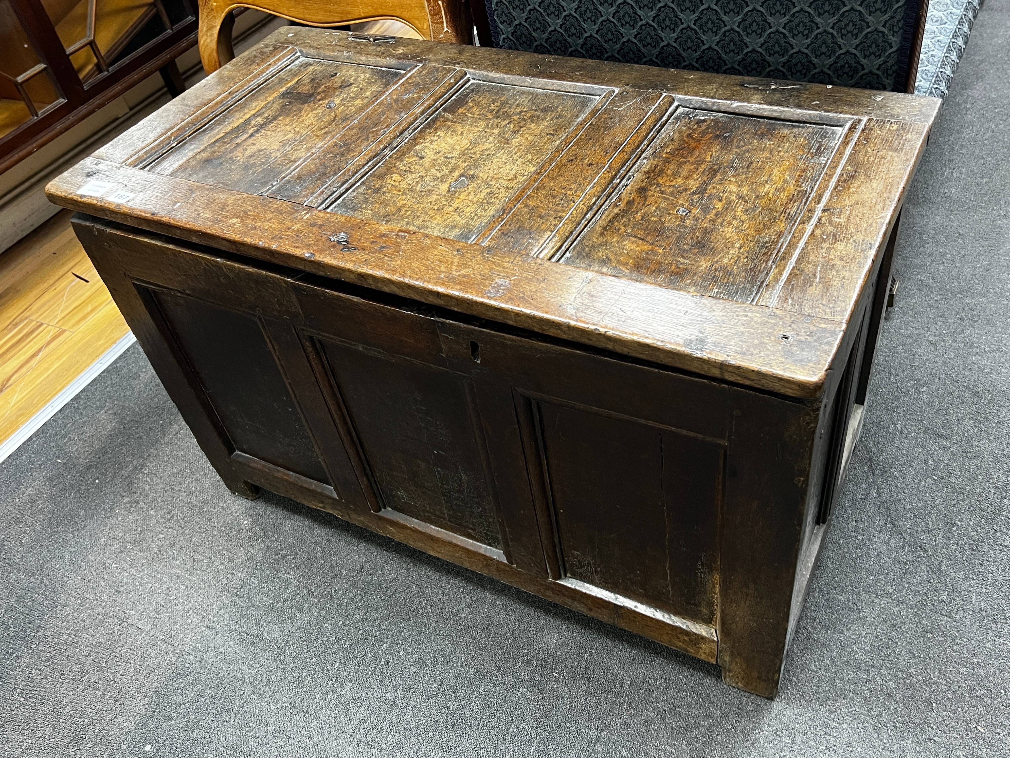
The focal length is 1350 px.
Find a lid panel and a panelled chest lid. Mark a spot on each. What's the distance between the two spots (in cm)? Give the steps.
Lid panel: at (709, 203), depth ~ 152.8 cm
Panelled chest lid: at (537, 191), depth ~ 157.7 cm
Difference across the image ~ 19.5 cm
Depth difference = 157.7 - 152.8 = 4.9 cm
Distance = sqrt(difference across the image**2 + depth difference**2) = sqrt(19.5**2 + 4.9**2) = 20.1 cm
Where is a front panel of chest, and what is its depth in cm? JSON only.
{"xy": [440, 424], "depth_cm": 167.5}
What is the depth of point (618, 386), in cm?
144.6
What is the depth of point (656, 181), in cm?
156.9
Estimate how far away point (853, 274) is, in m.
1.403
